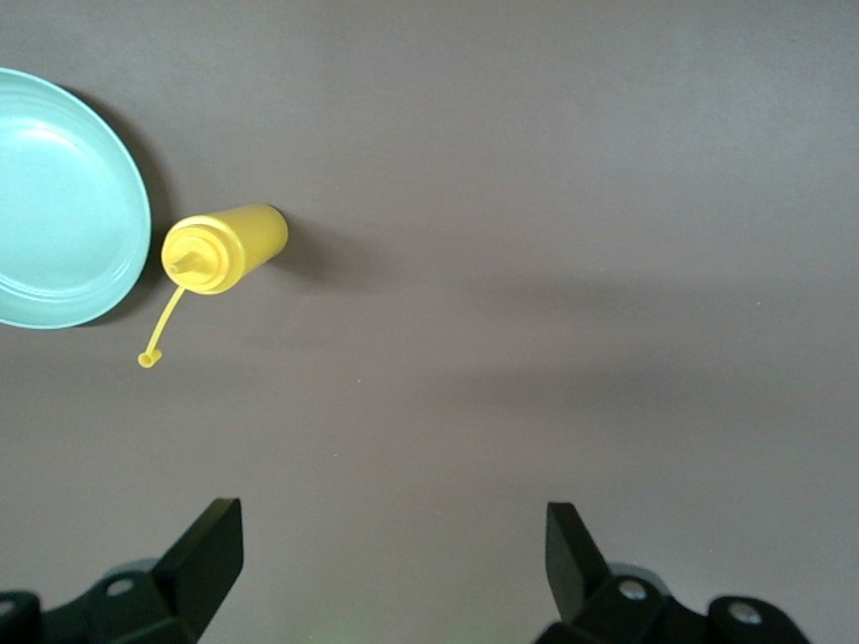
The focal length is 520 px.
> Tool tip moves 20 cm along its heading. Still short of the bottle afterwards? Answer yes or no.
no
> How far is it from the fingertips to the mint plate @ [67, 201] in cm? Tell me briefly.
Approximately 41.8 cm.
> Find the left/right offset of the bottle relative to the tips of the gripper. Report lengths in cm. Tell me briefly.
Best guess: 11.0 cm left.
> What up/down adjustment of the end effector, in its own frame, centers it on the bottle in cm? Tell me briefly.
Moving 8.8 cm up aligns it.
